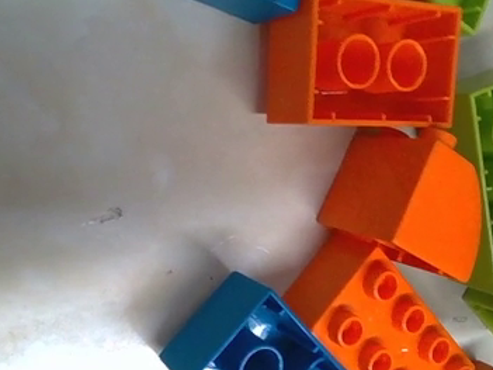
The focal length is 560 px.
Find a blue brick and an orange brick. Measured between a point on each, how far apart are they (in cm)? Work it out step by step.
Blue brick: pixel (246, 358), depth ≈ 13.8 cm
Orange brick: pixel (405, 193), depth ≈ 14.0 cm
Gap in the image plane ≈ 5.8 cm
Depth gap = 14.0 − 13.8 = 0.2 cm
Straight-line distance = √(gap in the image plane² + depth gap²) = √(5.8² + 0.2²) = 5.8 cm
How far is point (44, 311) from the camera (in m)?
0.138
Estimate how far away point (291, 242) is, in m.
0.164
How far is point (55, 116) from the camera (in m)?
0.132
